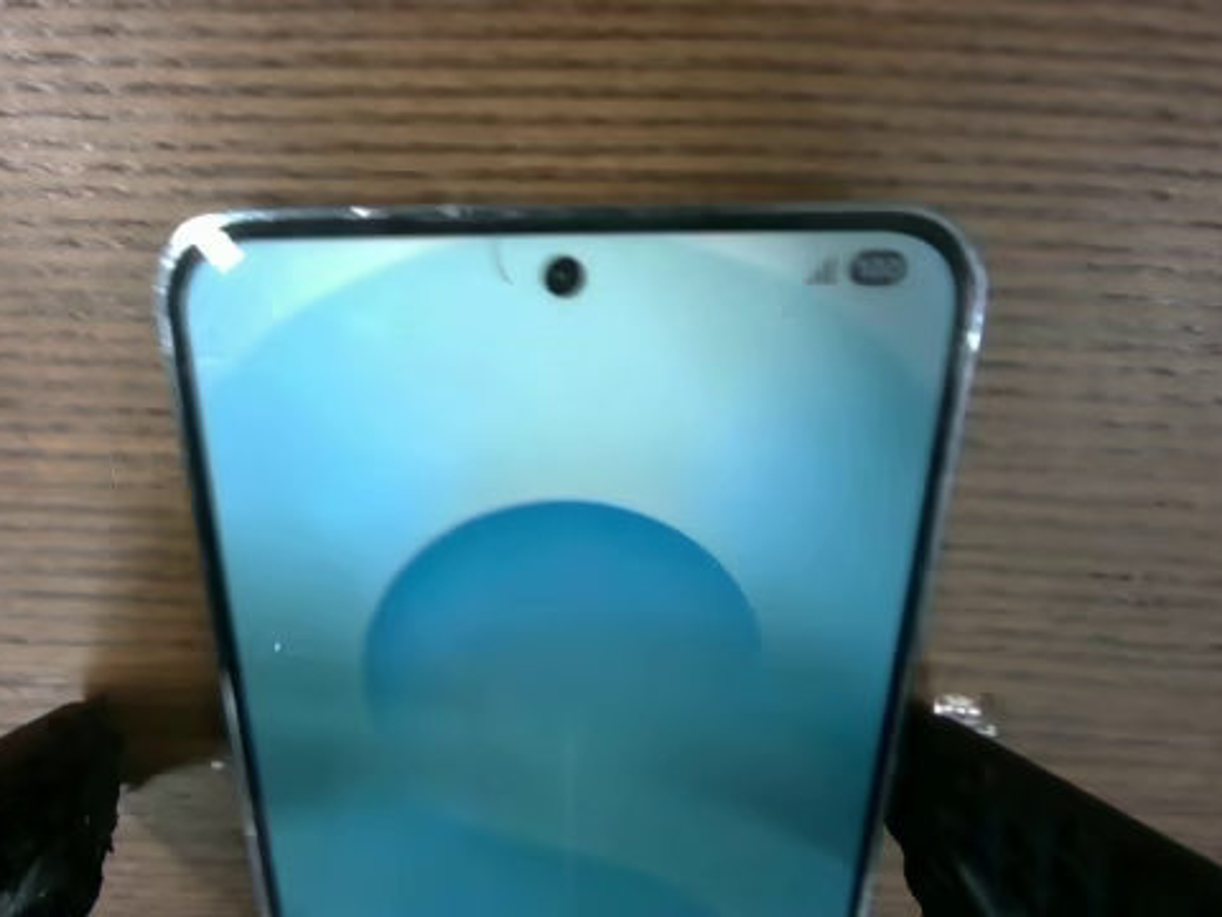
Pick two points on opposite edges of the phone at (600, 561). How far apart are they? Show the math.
Physical size: about 7.1 cm
Opposite edges: (204, 561), (930, 561)
Size in pixels = 930 - 204 = 726 px
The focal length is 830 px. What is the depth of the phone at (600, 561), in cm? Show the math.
Distance = focal length * physical size / size in pixels = 830 * 7.1 / 726 = 8.1 cm
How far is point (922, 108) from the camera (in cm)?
7.4
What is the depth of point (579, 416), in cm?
7.5
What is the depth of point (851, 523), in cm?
7.8
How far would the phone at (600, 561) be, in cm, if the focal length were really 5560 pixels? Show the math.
Distance = focal length * physical size / size in pixels = 5560 * 7.1 / 726 = 54.4 cm
